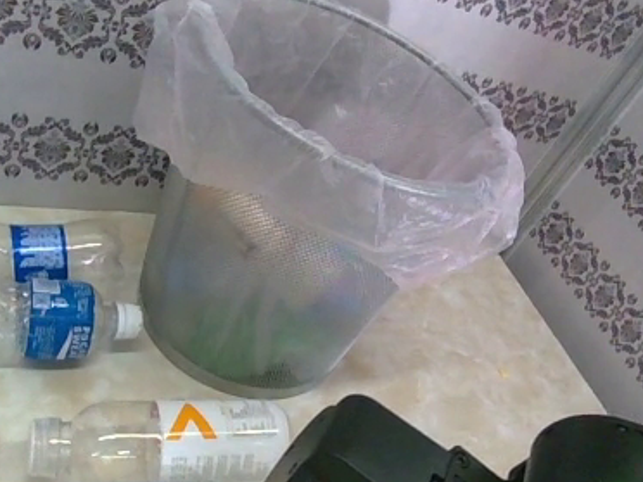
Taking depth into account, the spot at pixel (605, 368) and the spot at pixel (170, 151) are 653 millimeters apart.
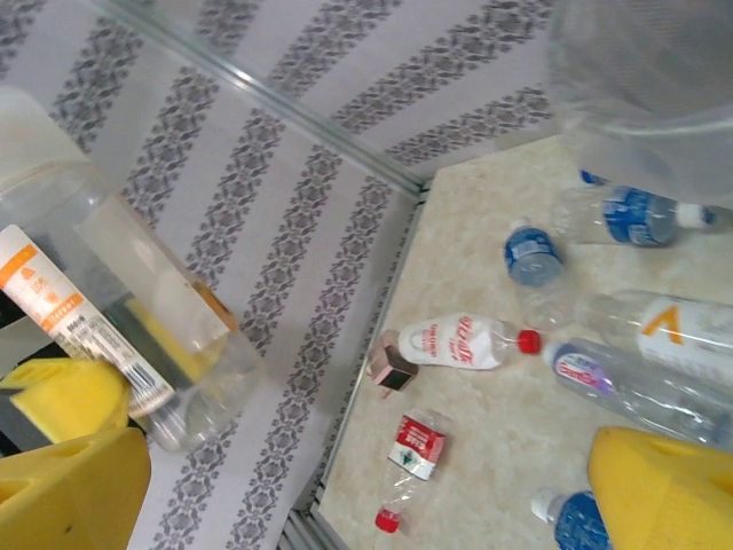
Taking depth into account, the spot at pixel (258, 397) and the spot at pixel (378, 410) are 243 millimeters apart.
